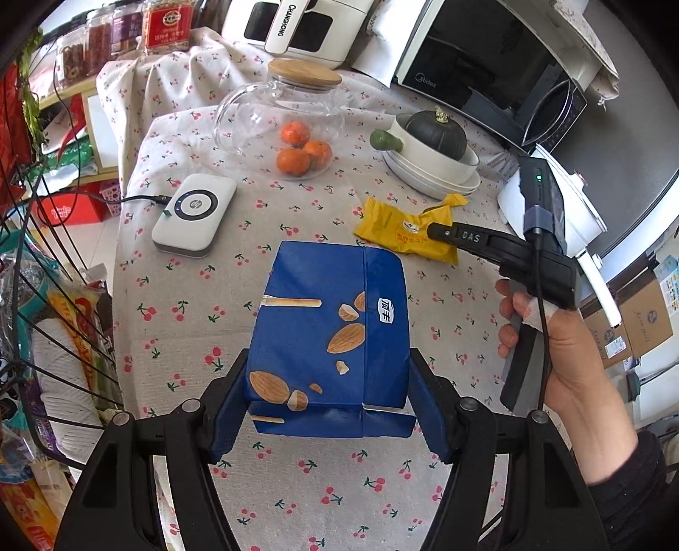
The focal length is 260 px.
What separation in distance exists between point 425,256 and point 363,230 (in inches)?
3.23

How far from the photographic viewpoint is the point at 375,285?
0.406 ft

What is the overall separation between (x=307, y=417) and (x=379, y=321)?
5.1cm

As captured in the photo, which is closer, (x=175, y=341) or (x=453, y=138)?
(x=175, y=341)

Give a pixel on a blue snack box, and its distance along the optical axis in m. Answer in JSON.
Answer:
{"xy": [331, 335], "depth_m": 0.105}

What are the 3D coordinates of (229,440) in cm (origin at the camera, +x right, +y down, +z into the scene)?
(-3.4, 5.1, 7.0)

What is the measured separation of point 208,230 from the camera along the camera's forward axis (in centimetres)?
20.0

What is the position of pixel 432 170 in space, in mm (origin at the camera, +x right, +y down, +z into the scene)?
(141, -162, 321)

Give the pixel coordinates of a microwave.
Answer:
(497, 64)

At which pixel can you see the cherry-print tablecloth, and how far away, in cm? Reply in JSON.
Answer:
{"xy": [191, 331], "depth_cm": 16.9}

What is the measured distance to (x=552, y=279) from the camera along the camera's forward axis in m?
0.136

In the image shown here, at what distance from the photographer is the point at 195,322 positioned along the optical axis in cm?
17.4

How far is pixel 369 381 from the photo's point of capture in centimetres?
9.6

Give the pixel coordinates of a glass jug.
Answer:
[280,115]

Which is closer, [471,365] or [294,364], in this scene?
[294,364]

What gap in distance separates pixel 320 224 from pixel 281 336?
0.180 metres

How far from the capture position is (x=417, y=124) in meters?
0.320

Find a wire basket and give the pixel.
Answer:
[26, 254]

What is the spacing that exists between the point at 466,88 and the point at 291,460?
558mm

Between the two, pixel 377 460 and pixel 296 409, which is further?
pixel 377 460

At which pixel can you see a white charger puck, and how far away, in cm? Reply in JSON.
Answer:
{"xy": [195, 212], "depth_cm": 20.4}

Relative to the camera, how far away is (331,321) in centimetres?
10.9

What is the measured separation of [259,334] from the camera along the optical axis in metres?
0.103
